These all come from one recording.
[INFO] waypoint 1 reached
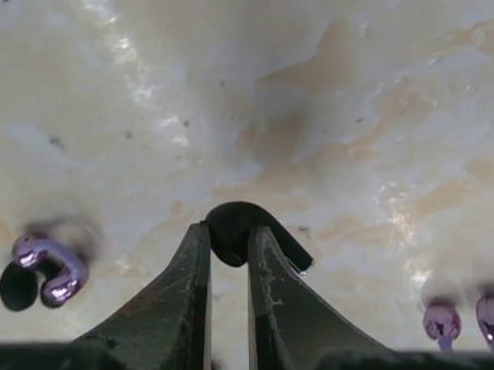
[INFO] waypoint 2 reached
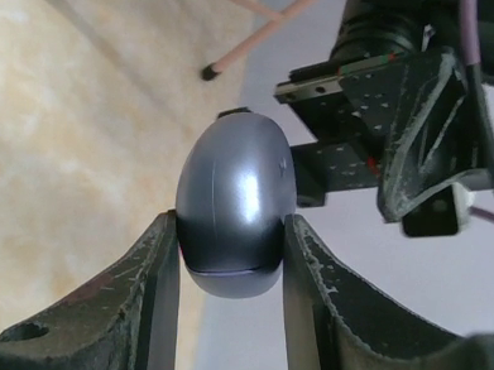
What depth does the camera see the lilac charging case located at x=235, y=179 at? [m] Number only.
0.138

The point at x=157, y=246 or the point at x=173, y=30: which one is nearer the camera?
point at x=157, y=246

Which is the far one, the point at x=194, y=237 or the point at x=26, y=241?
point at x=26, y=241

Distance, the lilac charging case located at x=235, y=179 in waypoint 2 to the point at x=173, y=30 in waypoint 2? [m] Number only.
0.559

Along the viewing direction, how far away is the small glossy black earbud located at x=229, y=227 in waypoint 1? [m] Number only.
0.139

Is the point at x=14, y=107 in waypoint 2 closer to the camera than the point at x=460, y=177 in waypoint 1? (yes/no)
No

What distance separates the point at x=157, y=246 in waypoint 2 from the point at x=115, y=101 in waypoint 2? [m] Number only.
0.456

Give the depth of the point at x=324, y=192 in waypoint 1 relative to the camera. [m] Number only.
0.167

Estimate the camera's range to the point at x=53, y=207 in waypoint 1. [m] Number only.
0.194

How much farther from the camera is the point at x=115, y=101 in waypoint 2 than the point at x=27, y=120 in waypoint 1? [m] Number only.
0.386

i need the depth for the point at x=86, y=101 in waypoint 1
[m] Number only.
0.160

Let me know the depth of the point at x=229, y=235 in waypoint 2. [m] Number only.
0.134

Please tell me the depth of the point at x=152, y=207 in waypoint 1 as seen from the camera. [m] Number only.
0.185

